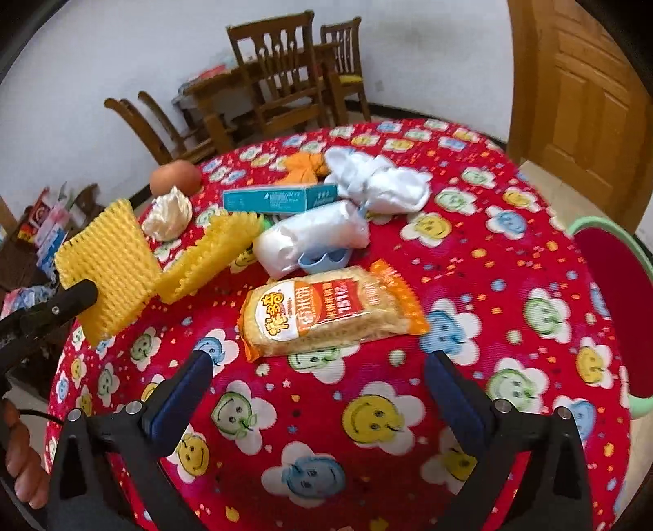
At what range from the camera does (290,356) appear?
0.136 meters

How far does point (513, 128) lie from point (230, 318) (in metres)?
1.681

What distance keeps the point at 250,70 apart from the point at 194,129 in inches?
45.09

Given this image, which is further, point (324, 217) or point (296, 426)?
point (324, 217)

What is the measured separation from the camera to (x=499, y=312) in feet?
0.401

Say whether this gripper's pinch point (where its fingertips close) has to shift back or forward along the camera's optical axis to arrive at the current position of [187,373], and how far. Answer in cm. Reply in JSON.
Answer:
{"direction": "back", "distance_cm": 4.4}

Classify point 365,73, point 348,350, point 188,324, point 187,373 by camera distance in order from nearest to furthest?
1. point 187,373
2. point 348,350
3. point 188,324
4. point 365,73

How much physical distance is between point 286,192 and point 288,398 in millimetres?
133

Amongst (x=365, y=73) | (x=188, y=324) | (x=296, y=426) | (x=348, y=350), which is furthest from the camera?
(x=365, y=73)

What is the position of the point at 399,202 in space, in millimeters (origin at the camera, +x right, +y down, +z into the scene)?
(55, -53, 164)

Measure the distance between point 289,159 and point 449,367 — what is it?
0.244 meters

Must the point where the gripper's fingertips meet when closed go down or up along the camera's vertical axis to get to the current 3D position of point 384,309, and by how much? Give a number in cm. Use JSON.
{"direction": "up", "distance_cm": 2.2}

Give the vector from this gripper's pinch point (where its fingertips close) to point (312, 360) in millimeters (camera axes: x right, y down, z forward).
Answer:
(-6, 7, 3)

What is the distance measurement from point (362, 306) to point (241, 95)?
2479mm

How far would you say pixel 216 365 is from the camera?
0.469 ft

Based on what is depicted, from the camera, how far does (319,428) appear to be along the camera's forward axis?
0.355ft

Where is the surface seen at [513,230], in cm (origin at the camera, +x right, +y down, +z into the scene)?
(15.2, -3.8, 15.4)

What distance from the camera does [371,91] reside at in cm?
168.7

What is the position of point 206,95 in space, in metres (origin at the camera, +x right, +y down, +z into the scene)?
(-0.499, -0.805, 0.801)

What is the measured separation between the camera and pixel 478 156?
0.231 meters

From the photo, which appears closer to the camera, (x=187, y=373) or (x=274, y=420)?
(x=187, y=373)

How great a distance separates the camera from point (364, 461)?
0.093 metres

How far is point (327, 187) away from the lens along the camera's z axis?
186 millimetres

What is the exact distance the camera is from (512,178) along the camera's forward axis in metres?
0.196

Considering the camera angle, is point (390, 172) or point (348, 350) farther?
point (390, 172)

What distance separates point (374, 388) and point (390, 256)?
0.088 metres

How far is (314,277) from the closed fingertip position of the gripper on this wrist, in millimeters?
41
